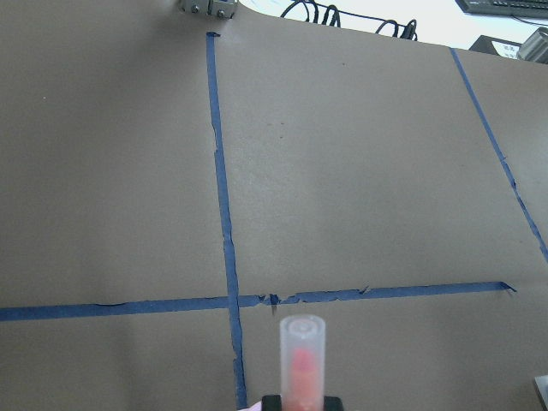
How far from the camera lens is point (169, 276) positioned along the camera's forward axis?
1.116 feet

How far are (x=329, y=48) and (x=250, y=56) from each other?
12.5 cm

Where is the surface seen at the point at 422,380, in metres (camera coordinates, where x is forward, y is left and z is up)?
(0.362, -0.135, -0.157)

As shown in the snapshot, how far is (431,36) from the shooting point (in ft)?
2.765

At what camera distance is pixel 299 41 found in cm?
54.5

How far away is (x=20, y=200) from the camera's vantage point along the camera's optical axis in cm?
33.5

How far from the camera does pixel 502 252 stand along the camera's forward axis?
467 mm

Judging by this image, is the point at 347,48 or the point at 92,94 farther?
the point at 347,48

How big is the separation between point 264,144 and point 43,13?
0.285 m

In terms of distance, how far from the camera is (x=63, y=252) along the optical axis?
325mm

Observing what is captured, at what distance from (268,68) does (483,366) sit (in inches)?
16.11

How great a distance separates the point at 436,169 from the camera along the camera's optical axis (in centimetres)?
50.2

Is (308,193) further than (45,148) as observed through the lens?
Yes

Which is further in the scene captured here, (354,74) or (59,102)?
(354,74)

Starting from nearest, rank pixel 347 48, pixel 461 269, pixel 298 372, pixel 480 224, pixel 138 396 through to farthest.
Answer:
pixel 298 372
pixel 138 396
pixel 461 269
pixel 480 224
pixel 347 48

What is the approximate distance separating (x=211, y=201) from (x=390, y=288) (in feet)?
0.649

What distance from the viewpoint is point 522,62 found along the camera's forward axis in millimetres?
699

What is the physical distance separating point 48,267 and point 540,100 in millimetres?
742

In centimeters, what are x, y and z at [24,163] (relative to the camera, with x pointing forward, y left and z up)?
(35.1, 22.1, 3.9)

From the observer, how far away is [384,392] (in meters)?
0.346

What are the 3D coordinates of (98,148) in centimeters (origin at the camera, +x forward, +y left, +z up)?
(38.0, 16.8, 5.6)

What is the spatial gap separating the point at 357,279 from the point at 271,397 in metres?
0.252

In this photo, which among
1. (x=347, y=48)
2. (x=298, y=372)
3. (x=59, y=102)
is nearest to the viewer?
(x=298, y=372)
